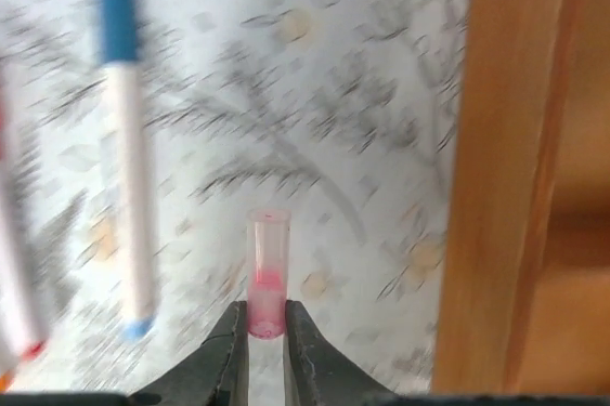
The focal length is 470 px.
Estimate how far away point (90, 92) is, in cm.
15.2
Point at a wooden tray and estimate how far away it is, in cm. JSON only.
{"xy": [500, 206], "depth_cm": 13.5}
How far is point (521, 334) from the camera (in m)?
0.133
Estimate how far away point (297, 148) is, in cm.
16.1
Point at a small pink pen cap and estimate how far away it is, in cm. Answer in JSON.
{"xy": [267, 275], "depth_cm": 13.1}
